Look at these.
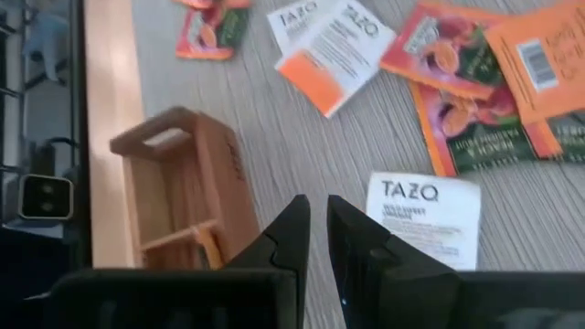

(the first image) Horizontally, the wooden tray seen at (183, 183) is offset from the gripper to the left.
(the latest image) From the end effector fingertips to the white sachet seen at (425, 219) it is 112 mm.
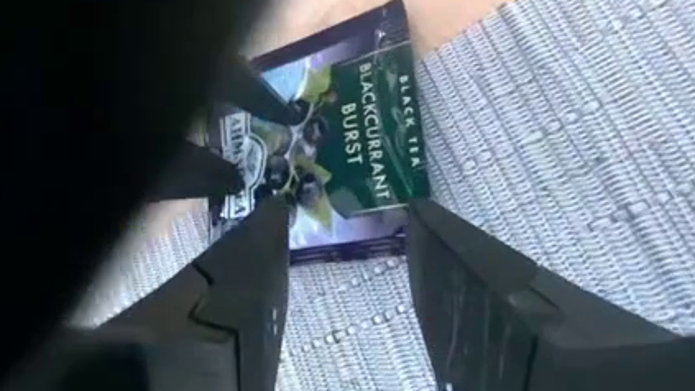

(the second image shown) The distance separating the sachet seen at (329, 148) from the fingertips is 43 mm.
